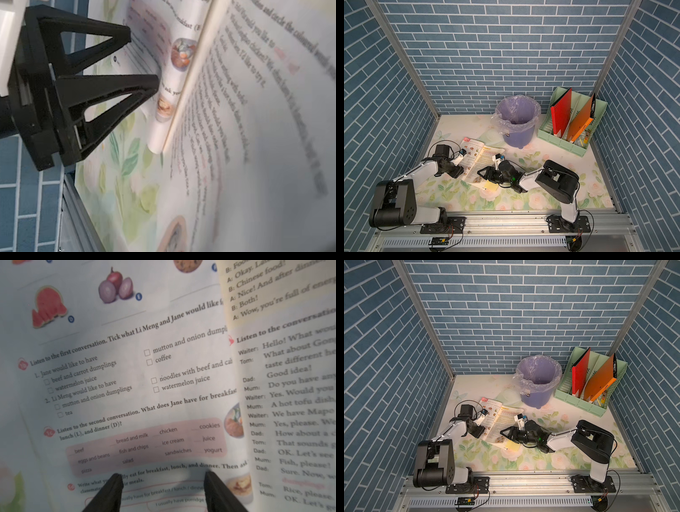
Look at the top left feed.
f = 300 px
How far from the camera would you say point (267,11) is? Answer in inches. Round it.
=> about 5 in
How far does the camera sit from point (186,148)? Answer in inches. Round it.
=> about 8 in
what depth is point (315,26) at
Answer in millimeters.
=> about 111 mm
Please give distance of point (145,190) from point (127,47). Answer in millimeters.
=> about 128 mm
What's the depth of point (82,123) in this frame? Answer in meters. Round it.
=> about 0.20 m
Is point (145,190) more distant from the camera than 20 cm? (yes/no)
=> yes
